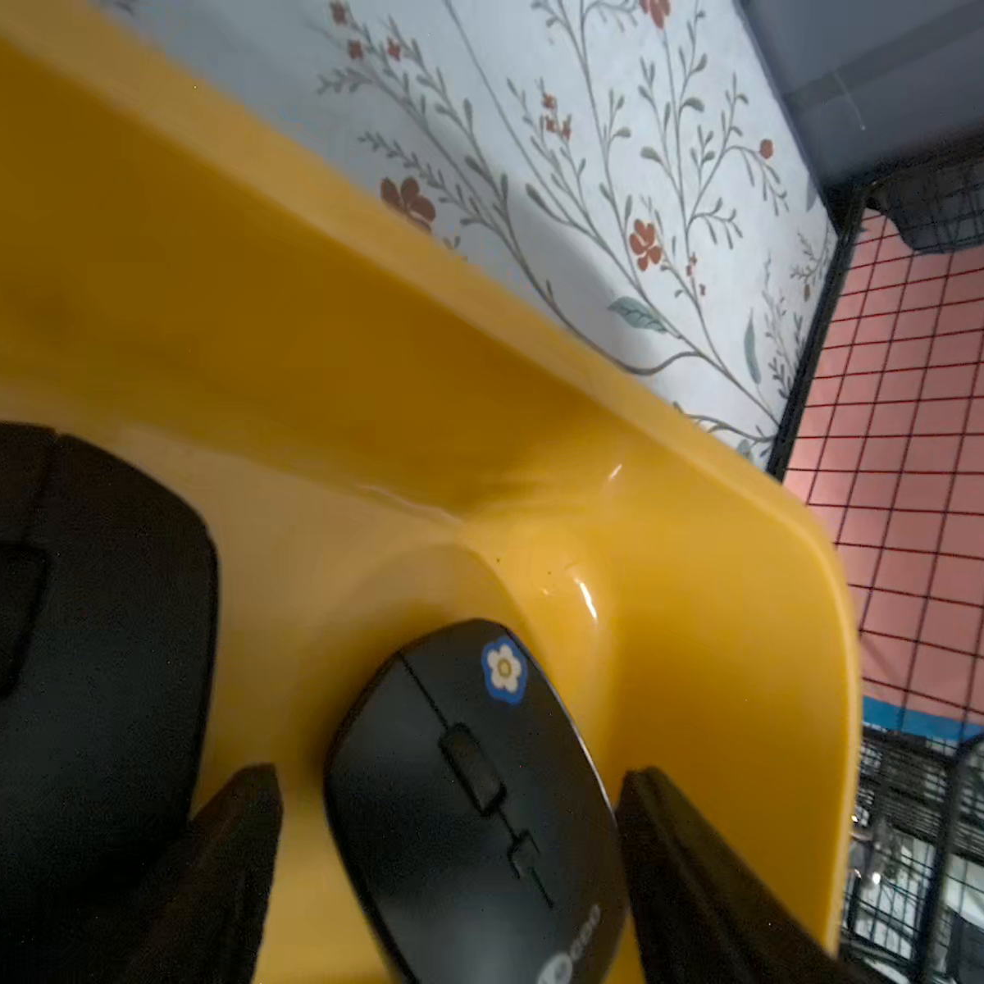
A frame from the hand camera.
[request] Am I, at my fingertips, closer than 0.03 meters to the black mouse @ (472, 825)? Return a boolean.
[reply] true
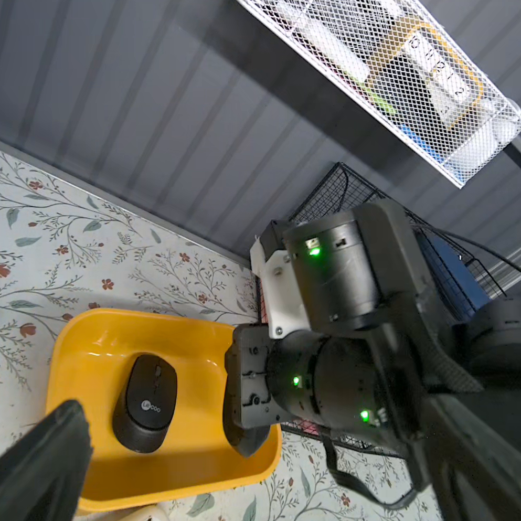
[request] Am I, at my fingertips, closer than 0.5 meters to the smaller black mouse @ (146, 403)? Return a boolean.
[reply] true
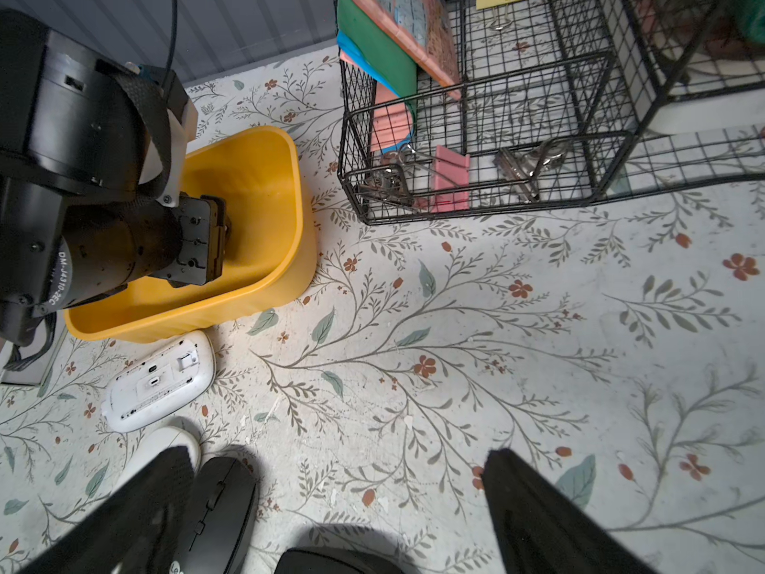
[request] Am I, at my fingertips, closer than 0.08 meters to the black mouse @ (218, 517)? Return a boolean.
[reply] false
